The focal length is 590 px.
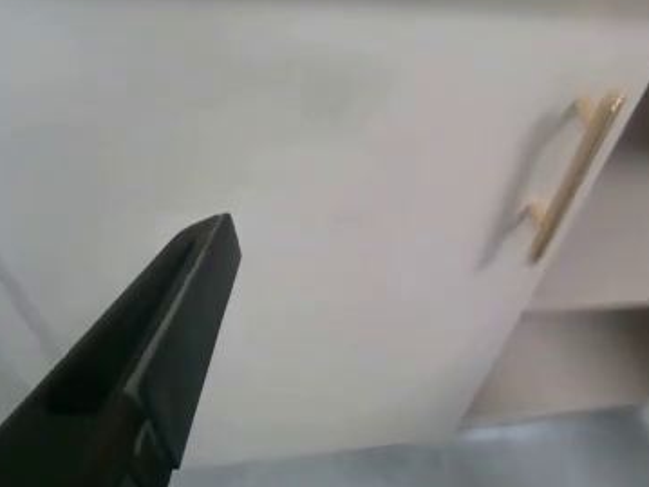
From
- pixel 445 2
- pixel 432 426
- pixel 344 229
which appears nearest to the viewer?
pixel 445 2

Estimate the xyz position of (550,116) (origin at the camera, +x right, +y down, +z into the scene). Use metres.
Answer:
(0.137, -0.077, 0.343)

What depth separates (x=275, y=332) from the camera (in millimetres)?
497

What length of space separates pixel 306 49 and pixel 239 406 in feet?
1.371

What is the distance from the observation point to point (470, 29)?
28.2 cm

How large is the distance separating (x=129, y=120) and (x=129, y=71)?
3.0cm

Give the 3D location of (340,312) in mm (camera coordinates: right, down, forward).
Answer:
(15, 56, 483)

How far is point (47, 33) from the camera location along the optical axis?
26.4 centimetres

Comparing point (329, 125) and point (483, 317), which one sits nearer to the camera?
point (329, 125)

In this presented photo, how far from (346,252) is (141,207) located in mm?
138

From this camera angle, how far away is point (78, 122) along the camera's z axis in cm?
30.5

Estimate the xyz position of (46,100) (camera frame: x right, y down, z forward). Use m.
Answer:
(-0.125, -0.065, 0.292)

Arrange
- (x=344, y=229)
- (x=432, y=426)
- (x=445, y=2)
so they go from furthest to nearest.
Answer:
(x=432, y=426) > (x=344, y=229) > (x=445, y=2)

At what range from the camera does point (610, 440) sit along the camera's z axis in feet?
2.868

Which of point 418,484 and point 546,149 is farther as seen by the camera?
point 418,484

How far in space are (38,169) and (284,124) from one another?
4.98 inches

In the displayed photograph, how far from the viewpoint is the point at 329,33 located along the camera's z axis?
0.910 ft

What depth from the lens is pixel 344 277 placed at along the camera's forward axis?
0.447 metres

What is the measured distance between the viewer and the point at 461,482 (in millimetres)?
837

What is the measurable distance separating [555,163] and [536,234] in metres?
0.077

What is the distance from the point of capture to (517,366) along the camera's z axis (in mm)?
787

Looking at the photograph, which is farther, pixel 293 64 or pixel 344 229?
pixel 344 229

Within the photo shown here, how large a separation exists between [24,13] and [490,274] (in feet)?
1.158
